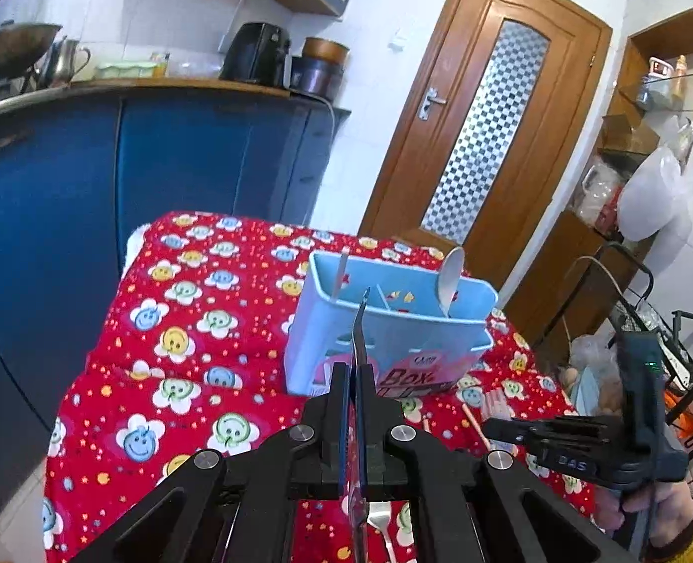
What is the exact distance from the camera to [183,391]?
8.35 inches

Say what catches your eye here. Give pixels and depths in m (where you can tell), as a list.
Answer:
- knife [359, 334]
- box [388, 334]: 0.217 m

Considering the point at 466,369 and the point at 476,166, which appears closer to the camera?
the point at 466,369

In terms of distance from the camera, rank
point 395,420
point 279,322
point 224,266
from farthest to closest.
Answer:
point 224,266, point 279,322, point 395,420

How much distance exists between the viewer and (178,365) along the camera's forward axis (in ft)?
0.793

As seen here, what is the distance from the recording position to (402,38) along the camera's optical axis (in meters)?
1.178

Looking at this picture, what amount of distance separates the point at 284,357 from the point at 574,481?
1.174 ft

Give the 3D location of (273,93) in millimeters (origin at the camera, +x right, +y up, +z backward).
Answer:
(-226, 573, -792)

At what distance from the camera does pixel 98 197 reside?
1.480 feet

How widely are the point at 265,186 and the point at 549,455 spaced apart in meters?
1.166

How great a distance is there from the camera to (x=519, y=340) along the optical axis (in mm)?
439

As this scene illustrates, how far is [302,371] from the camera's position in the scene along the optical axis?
9.42 inches

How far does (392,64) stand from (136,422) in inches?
65.53

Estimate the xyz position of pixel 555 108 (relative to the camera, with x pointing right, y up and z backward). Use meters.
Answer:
(1.018, 0.868, -1.080)

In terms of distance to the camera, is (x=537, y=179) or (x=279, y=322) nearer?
(x=279, y=322)

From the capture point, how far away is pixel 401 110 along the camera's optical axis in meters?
1.363

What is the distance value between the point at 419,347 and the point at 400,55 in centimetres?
156.7

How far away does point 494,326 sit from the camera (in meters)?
0.445
